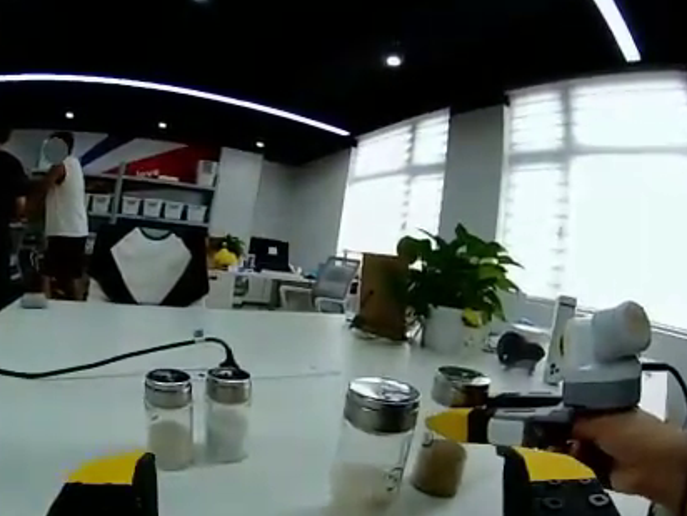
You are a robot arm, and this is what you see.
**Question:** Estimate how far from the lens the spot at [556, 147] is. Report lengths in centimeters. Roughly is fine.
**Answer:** The spot at [556, 147] appears at a camera distance of 221 cm.

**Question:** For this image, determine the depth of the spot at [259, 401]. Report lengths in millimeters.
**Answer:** The spot at [259, 401] sits 442 mm from the camera.

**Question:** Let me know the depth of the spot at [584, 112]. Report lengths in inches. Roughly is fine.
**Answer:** The spot at [584, 112] appears at a camera distance of 79 in.

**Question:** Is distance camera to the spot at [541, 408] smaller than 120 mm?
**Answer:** nope

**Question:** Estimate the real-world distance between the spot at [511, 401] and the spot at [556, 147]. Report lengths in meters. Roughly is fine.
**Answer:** The Euclidean distance from the spot at [511, 401] to the spot at [556, 147] measures 2.62 m.

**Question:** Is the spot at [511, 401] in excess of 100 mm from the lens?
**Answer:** yep

